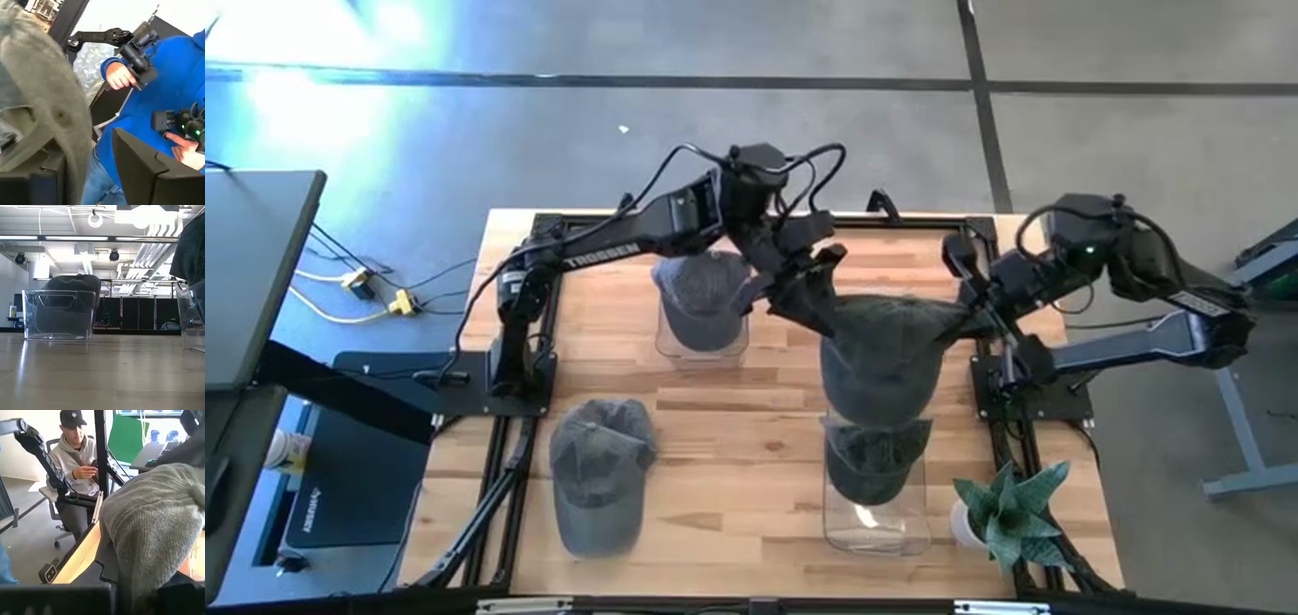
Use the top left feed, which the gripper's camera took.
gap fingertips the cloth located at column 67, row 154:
0.036 m
